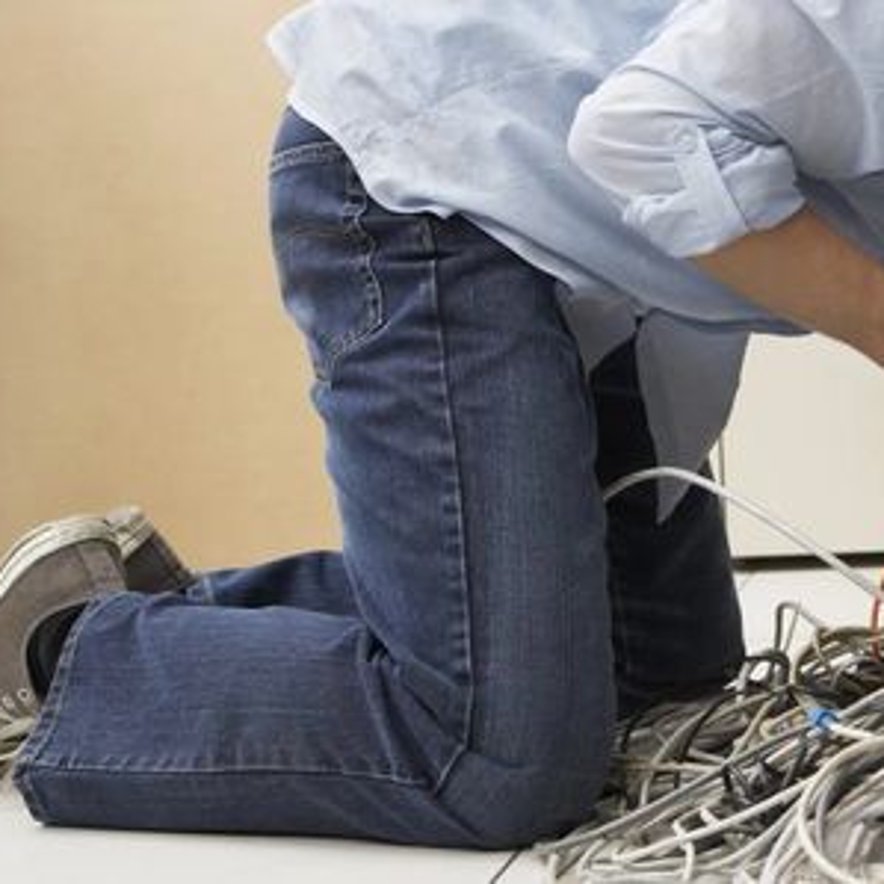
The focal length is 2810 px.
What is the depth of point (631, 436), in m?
2.507
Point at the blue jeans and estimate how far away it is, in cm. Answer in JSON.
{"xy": [418, 578], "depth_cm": 219.8}
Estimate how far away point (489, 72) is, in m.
2.207
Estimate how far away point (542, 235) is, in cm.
218.7
